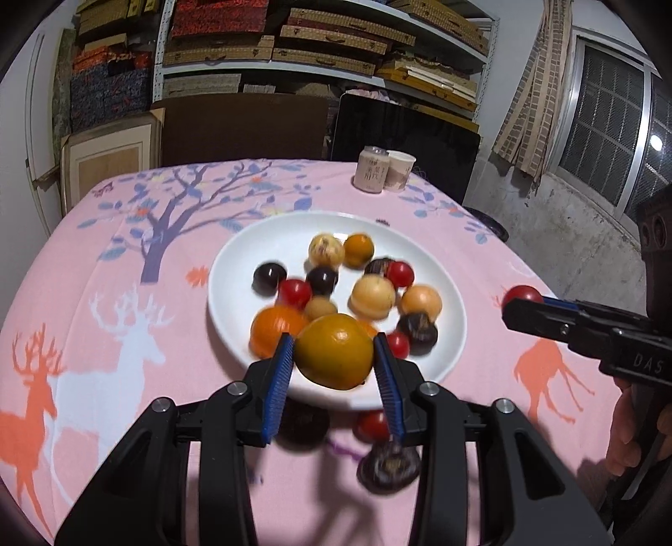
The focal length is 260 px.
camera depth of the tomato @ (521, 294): 0.124 m
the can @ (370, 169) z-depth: 0.487 m
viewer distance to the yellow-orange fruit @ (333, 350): 0.106 m
